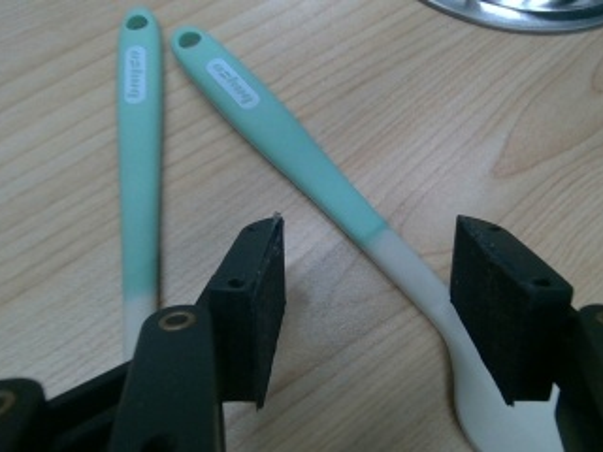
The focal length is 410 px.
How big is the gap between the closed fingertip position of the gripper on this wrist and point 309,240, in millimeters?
21

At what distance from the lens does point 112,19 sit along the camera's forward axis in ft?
0.517

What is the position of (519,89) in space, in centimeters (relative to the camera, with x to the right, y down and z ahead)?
(7.9, -5.0, 14.4)

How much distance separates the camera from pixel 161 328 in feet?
0.213

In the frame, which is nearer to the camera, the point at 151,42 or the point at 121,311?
the point at 121,311

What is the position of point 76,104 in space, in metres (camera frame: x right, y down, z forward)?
(-0.077, -0.042, 0.145)

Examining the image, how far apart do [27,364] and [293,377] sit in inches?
2.88

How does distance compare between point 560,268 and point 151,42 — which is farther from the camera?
point 151,42

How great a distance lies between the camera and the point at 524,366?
0.069 m

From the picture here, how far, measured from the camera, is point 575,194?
0.129 metres

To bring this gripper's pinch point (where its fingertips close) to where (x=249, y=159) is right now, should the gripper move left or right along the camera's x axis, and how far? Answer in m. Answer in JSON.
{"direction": "left", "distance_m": 0.034}

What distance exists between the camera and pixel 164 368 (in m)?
0.057

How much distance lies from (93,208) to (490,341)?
119mm

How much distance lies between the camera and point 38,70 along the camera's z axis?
5.90 inches

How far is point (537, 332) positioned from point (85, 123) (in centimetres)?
14.6

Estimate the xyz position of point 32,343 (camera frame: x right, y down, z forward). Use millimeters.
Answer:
(-75, 33, 118)

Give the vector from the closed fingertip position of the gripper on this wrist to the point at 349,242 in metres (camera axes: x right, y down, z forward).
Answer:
(-0.002, -0.001, 0.014)

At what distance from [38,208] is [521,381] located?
5.50 inches

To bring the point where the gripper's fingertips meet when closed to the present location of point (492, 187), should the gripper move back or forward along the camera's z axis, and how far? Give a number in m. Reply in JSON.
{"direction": "forward", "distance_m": 0.019}

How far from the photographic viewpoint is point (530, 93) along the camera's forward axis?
14.3 centimetres

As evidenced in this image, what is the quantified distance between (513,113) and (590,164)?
3.1cm

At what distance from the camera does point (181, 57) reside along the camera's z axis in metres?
0.143

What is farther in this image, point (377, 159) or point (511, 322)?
point (377, 159)

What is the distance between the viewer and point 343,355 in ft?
0.375

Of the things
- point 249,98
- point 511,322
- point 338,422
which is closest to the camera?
point 511,322

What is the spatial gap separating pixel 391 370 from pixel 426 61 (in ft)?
0.361

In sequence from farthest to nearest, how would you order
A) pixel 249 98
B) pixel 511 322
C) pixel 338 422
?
1. pixel 249 98
2. pixel 338 422
3. pixel 511 322
